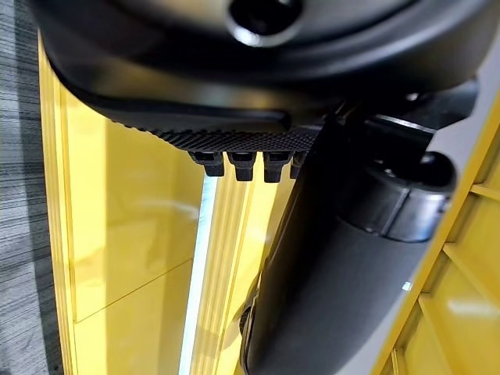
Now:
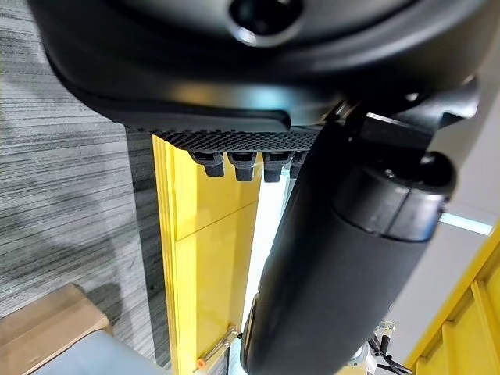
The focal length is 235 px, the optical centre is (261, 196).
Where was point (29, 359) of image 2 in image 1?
out of view
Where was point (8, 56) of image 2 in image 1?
out of view
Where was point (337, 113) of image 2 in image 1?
on the gripper
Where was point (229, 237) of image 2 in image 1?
[154, 303]
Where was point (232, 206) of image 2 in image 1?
[158, 269]
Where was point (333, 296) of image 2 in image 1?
on the gripper
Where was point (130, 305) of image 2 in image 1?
out of view
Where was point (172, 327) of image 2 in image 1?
out of view
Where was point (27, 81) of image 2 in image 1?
out of view
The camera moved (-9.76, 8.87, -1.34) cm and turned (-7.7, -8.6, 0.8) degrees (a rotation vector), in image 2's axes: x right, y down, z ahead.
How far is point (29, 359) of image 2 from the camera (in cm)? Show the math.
In image 1: out of view, so can't triangulate
Depth by eye ~ 43.5 cm
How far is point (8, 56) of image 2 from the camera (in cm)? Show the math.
In image 1: out of view, so can't triangulate
Depth by eye ~ 39.9 cm
